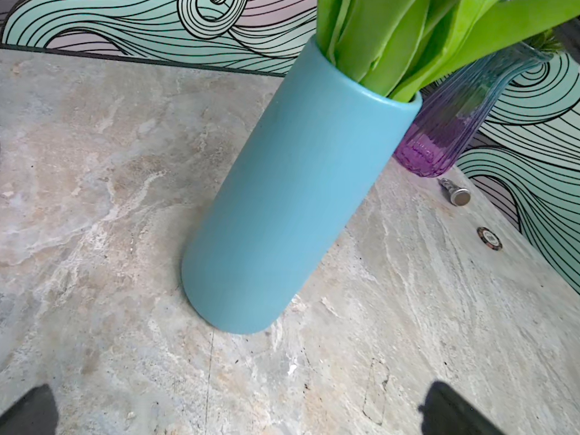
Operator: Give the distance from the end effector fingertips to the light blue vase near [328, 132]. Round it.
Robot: 5 inches
